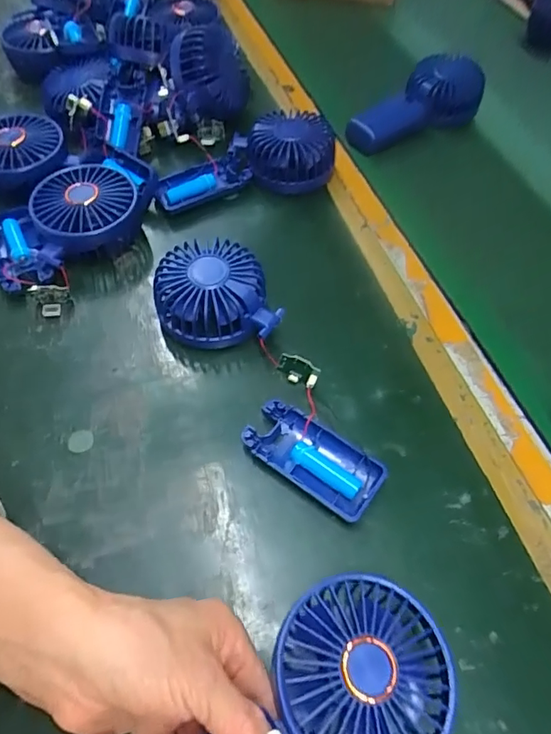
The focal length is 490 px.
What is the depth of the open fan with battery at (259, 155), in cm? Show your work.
Edges: (160, 180), (334, 153)
True span ≈ 16.8 cm
Span in pixels = √((334 − 160)² + (180 − 153)²) = 176 px
Distance from the camera = focal length × true span ÷ span in pixels = 490 × 16.8 ÷ 176 = 46.8 cm
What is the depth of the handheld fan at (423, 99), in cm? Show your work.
Edges: (346, 125), (485, 80)
True span ≈ 16.1 cm
Span in pixels = √((485 − 346)² + (125 − 80)²) = 146 px
Distance from the camera = focal length × true span ÷ span in pixels = 490 × 16.1 ÷ 146 = 54.0 cm
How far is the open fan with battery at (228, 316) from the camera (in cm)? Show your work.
Edges: (179, 245), (350, 523)
True span ≈ 23.1 cm
Span in pixels = √((350 − 179)² + (523 − 245)²) = 326 px
Distance from the camera = focal length × true span ÷ span in pixels = 490 × 23.1 ÷ 326 = 34.7 cm
